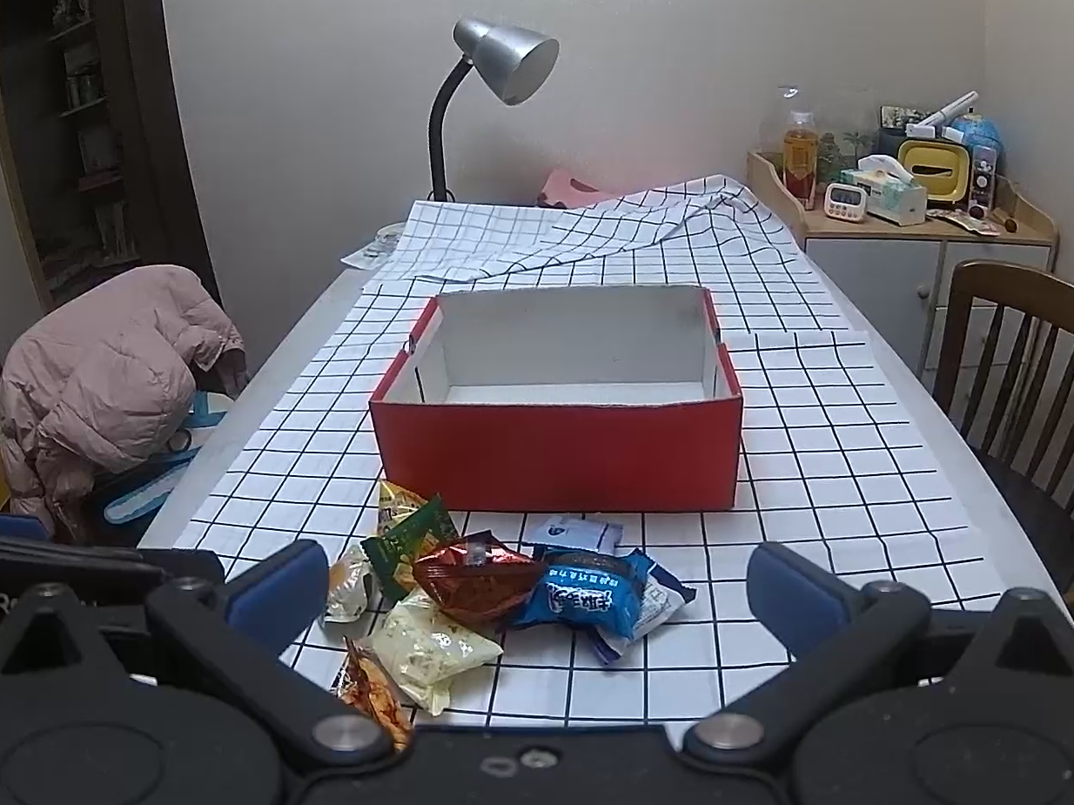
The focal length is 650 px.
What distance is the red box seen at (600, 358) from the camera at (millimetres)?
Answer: about 671 millimetres
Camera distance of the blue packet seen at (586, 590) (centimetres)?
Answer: about 38.2 centimetres
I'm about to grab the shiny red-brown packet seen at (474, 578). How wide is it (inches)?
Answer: about 2.5 inches
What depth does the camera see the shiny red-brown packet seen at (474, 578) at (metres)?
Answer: about 0.380 metres
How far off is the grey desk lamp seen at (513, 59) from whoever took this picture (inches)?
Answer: about 36.6 inches
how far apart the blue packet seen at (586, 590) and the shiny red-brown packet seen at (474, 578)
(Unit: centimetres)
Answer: about 6.8 centimetres
